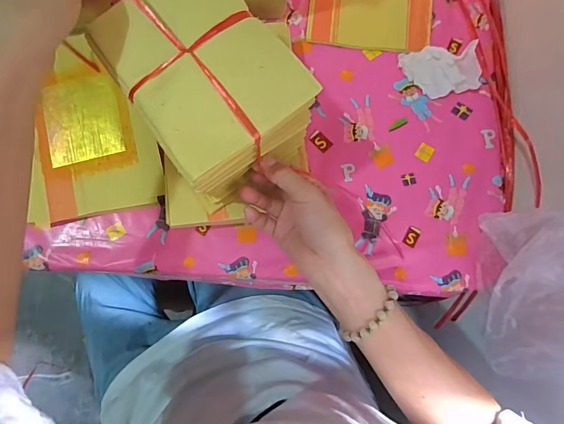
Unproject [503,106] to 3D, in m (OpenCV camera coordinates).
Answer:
(0.273, -0.134, 0.501)

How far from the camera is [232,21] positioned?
0.911 ft

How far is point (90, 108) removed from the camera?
1.419 feet

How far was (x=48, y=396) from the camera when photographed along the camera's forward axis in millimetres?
1085

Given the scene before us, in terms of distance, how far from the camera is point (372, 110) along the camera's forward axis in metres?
0.490

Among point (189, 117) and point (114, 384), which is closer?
point (189, 117)

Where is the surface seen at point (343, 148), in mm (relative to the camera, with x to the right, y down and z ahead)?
(75, -82, 483)

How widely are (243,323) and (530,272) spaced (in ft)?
1.173

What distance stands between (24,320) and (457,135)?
1235 mm

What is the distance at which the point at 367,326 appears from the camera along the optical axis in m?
0.347

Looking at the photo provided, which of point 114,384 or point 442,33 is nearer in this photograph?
point 442,33

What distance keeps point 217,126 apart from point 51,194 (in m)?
0.275

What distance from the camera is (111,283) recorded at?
672 millimetres

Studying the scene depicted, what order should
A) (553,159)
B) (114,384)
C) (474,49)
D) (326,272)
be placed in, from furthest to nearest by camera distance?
(114,384) → (474,49) → (553,159) → (326,272)

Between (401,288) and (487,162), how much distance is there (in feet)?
0.612

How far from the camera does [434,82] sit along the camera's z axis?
1.584 feet

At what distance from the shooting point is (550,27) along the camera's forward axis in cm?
44.4

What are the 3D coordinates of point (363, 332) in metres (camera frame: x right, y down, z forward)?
(0.068, 0.102, 0.349)

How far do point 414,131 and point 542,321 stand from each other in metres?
0.238

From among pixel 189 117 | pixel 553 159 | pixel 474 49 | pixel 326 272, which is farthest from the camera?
pixel 474 49

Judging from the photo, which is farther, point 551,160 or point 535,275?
point 551,160

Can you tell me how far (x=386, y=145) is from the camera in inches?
19.26

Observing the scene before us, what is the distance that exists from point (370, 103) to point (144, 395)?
1.675 feet
